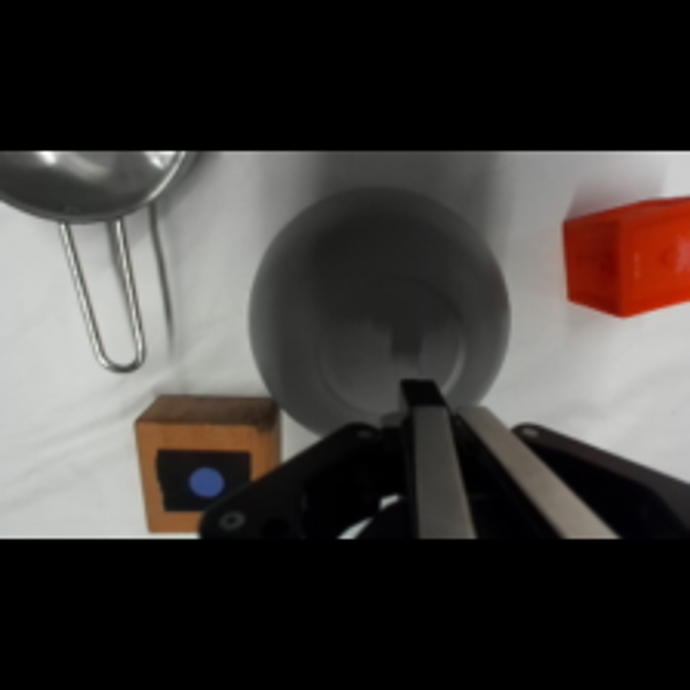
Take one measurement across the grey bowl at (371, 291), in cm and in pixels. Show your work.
Actual size ~ 15.7 cm
Edges: (249, 333), (502, 277)
Size in pixels = sqrt((502 - 249)**2 + (333 - 277)**2) = 259 px
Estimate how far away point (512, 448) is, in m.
0.10
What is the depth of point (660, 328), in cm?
28.0
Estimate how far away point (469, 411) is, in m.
0.12
